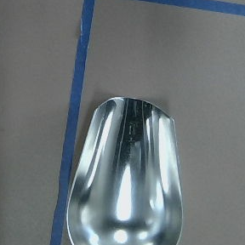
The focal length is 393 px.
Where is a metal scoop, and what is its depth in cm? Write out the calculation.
Position in the image: (124, 197)
Edges: (69, 194), (181, 194)
Apparent size = 181 − 69 = 112 px
True size ≈ 9.9 cm
Distance = focal length × true size ÷ apparent size = 393 × 9.9 ÷ 112 = 34.7 cm
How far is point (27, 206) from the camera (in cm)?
36.1
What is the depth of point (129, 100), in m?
0.35
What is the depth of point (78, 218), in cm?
34.5
